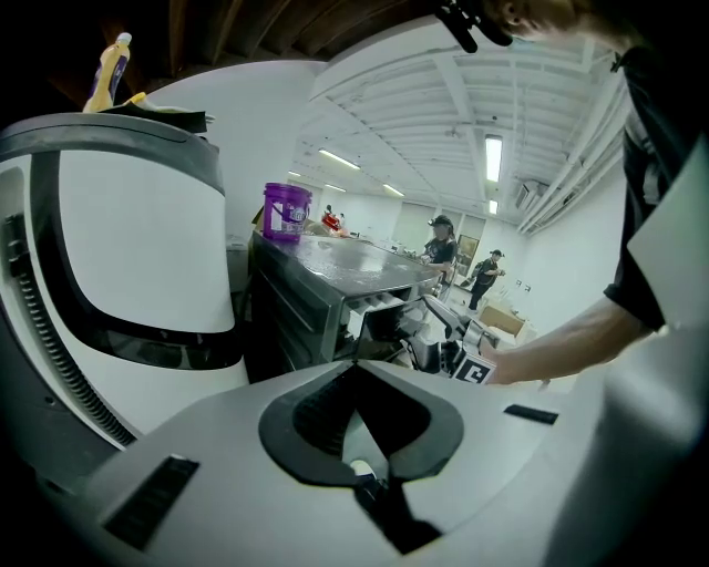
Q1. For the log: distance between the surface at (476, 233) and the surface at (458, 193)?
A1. 136 centimetres or so.

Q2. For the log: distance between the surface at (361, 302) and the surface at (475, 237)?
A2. 581 centimetres or so.

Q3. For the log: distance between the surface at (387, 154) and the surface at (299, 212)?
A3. 378 centimetres or so.

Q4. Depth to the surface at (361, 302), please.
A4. The depth is 28 centimetres.

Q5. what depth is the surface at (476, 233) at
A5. It's 441 centimetres away.

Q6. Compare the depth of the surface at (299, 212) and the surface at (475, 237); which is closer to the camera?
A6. The closer one is the surface at (299, 212).

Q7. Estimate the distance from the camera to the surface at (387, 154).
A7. Maybe 312 centimetres.

